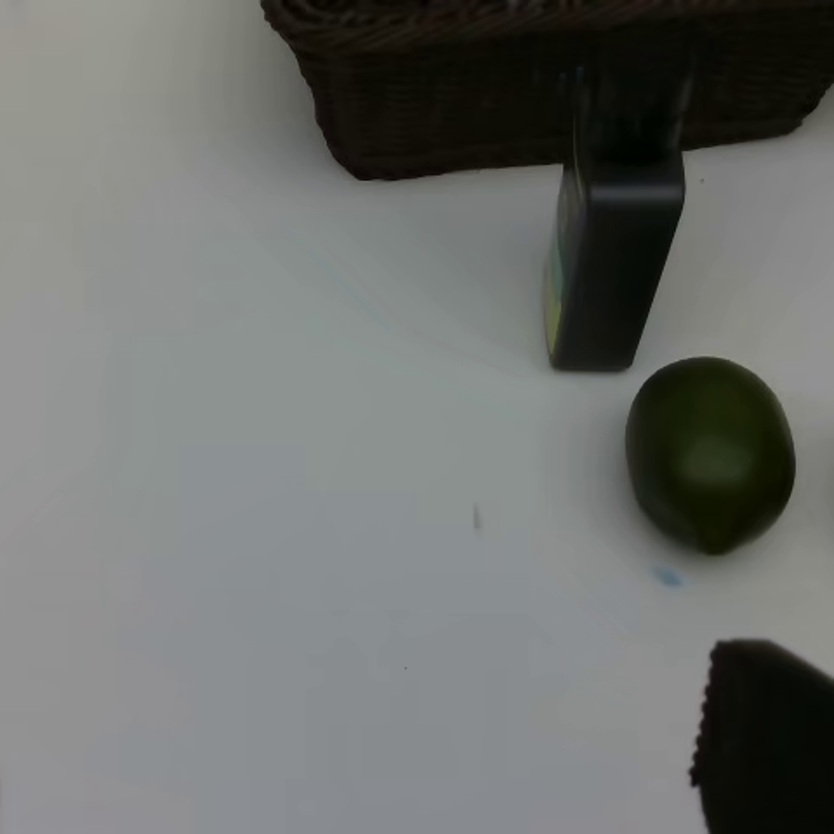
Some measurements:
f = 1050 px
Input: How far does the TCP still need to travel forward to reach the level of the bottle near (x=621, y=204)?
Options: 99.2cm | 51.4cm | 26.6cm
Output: 26.6cm
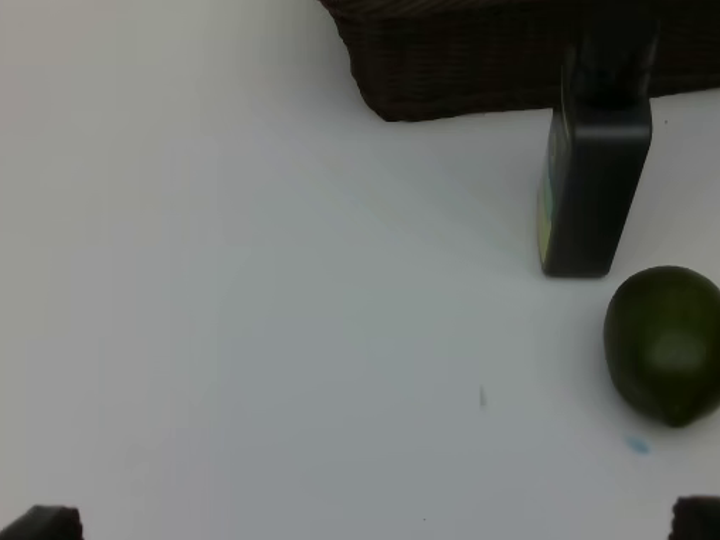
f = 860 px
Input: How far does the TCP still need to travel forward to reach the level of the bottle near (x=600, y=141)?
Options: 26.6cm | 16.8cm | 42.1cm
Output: 26.6cm
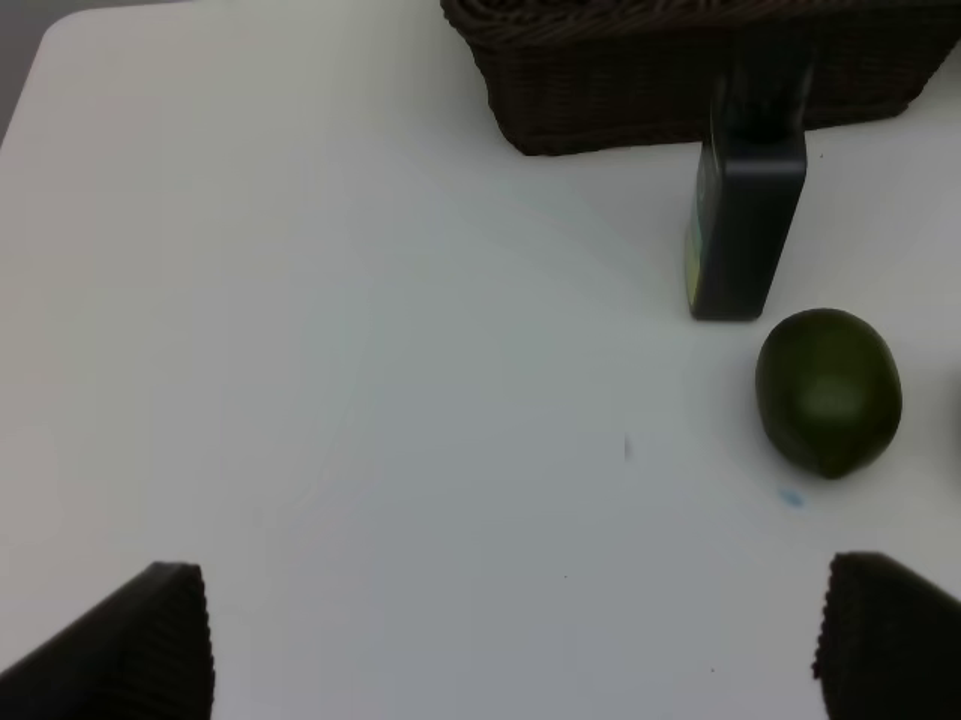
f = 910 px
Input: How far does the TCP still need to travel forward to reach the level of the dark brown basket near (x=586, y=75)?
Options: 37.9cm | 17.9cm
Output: 37.9cm
